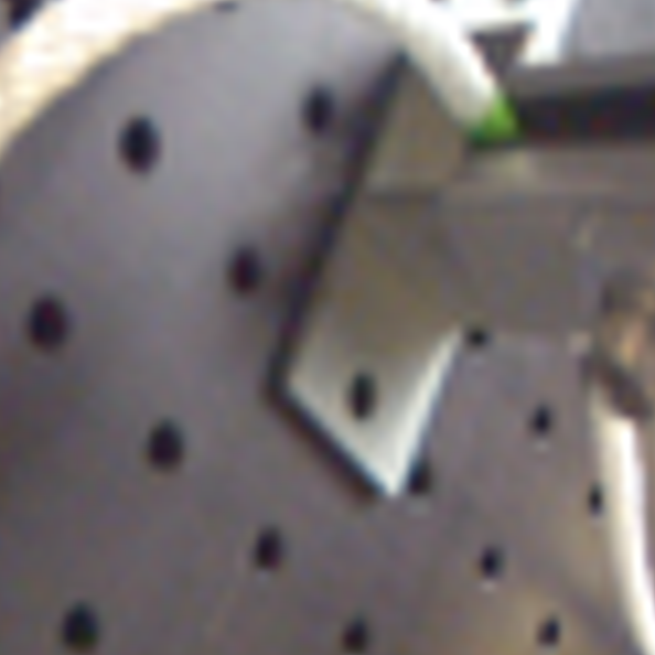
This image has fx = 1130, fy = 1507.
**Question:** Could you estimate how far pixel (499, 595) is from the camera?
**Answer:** 8.9 in.

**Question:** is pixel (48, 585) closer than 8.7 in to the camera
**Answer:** Yes.

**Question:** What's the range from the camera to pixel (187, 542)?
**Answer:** 6.9 in.

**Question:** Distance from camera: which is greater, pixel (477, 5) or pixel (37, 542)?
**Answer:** Pixel (477, 5).

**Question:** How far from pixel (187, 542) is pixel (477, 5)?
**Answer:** 3.6 in.

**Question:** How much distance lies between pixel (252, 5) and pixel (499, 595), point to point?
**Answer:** 4.1 in.

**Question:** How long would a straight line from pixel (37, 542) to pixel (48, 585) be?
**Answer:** 0.2 in.

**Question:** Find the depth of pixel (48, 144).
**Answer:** 6.2 in.

